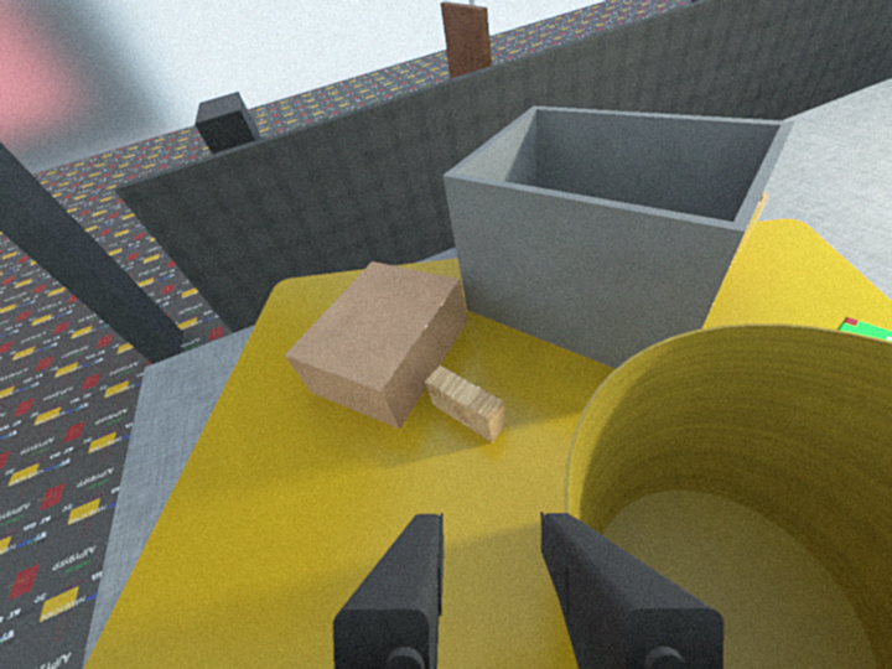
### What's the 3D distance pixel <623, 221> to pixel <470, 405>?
160mm

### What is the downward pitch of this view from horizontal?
46 degrees

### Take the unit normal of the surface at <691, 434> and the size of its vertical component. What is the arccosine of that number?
81 degrees

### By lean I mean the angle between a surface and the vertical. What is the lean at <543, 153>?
0 degrees

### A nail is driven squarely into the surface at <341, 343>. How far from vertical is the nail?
0 degrees

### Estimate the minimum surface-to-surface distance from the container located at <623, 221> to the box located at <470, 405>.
92mm

